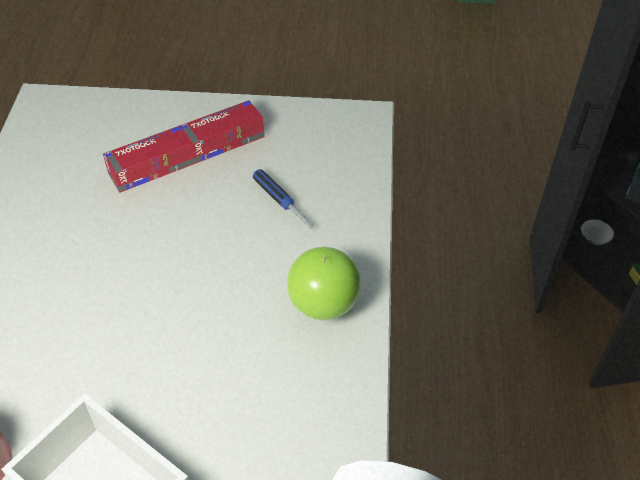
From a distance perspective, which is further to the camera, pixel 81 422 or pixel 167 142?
pixel 167 142

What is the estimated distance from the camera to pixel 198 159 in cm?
110.2

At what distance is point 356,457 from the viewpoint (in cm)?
83.8

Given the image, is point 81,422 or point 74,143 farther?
point 74,143

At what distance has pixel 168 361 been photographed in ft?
2.983

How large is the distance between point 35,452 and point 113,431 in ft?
0.239

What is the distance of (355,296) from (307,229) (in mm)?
151

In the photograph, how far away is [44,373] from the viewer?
0.898 meters

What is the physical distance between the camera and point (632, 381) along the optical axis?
1.947m

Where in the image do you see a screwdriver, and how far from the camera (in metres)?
(278, 194), 1.048 metres

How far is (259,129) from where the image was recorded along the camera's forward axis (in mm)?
1123

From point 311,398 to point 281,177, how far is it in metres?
0.328

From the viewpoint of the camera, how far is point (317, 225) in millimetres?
1037

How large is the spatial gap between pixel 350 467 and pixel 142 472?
48.1 centimetres

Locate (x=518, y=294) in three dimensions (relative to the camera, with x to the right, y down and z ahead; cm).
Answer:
(50.4, 13.8, 211.6)

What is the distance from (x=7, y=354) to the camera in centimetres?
91.4

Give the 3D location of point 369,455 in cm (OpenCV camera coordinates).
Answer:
(5.0, 21.7, 84.0)
